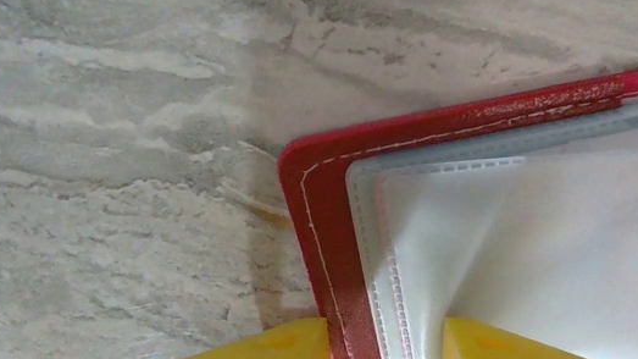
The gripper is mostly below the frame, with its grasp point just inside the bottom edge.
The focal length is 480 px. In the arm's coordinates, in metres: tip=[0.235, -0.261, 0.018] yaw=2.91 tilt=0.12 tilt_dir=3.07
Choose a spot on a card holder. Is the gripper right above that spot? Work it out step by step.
Card holder: pixel (580, 233)
Going straight down, the gripper lands at: (383, 333)
Gap right in the picture ≈ 0.036 m
Gap up in the picture ≈ 0.022 m
Picture right, in the arm's axes = (cos(yaw), sin(yaw)) = (cos(2.91), sin(2.91)) = (-0.973, 0.230)
Picture up, in the arm's axes = (-sin(yaw), cos(yaw)) = (-0.230, -0.973)
Move = gap right × picture right + gap up × picture up = 0.036 × (-0.973, 0.230) + 0.022 × (-0.230, -0.973) = (-0.040, -0.013) m
Goal = tip + move = (0.235, -0.261) + (-0.040, -0.013) = (0.195, -0.274) m
Length of the move = √((-0.040)² + (-0.013)²) = 0.042 m
Lined up (within 0.02 m)? 0.042 ≥ 0.02, so no
